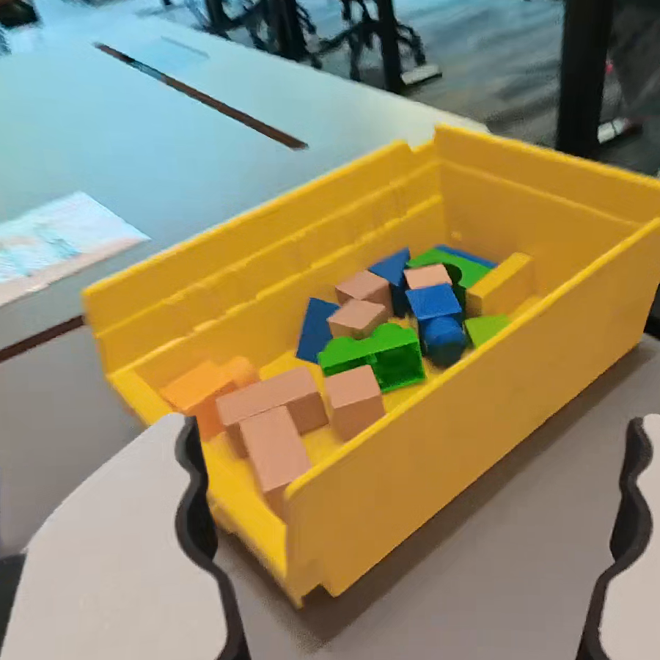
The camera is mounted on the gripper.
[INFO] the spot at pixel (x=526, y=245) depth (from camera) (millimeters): 432
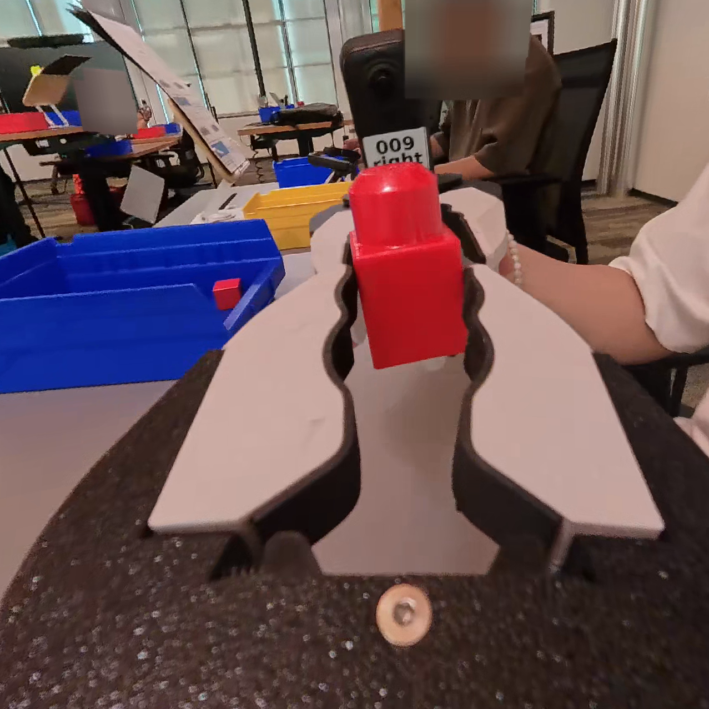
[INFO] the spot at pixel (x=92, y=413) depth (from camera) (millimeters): 434
